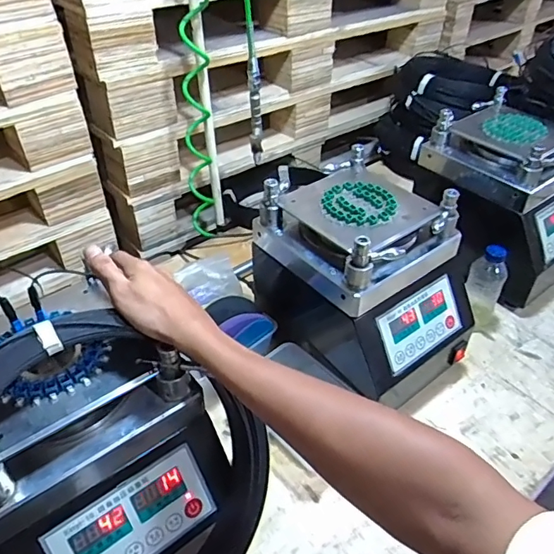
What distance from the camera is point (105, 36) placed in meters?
0.860

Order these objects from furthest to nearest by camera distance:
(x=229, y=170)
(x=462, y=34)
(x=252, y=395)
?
(x=462, y=34) > (x=229, y=170) > (x=252, y=395)

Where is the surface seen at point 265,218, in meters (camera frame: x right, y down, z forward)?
(-0.017, -0.086, 0.724)

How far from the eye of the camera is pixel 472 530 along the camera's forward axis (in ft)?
0.987

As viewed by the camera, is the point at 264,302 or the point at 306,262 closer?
the point at 306,262

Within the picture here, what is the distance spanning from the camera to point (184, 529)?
0.514m

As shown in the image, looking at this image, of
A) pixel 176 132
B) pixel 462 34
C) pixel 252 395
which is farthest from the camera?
pixel 462 34

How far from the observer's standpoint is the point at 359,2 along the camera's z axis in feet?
5.059

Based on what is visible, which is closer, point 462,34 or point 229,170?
point 229,170

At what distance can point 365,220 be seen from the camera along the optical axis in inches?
26.55

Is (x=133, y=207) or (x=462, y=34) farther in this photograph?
(x=462, y=34)

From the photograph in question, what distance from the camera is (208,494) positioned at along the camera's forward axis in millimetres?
527

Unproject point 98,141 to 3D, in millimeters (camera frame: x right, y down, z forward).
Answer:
(-366, -278, 1015)

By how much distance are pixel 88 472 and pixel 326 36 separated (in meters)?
1.137

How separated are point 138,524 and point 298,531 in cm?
23.2

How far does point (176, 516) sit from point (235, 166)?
0.841 m

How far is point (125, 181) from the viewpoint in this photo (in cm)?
102.6

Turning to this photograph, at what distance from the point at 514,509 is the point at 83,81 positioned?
980 mm

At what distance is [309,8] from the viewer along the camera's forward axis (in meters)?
1.132

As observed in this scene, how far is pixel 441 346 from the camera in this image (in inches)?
29.78

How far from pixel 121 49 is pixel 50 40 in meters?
0.117

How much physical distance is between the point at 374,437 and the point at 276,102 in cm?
101.9

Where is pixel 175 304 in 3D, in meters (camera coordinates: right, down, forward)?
(-0.093, 0.025, 0.453)
